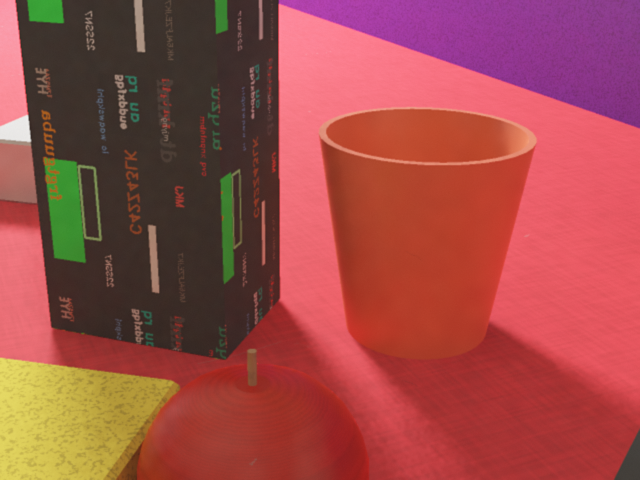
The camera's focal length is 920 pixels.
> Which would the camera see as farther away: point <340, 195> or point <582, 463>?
Point <340, 195>.
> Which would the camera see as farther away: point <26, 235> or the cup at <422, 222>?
Point <26, 235>.
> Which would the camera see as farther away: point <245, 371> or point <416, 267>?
Point <416, 267>.
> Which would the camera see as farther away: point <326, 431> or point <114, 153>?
Point <114, 153>.
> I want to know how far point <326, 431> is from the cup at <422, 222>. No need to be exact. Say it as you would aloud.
Thirteen centimetres.
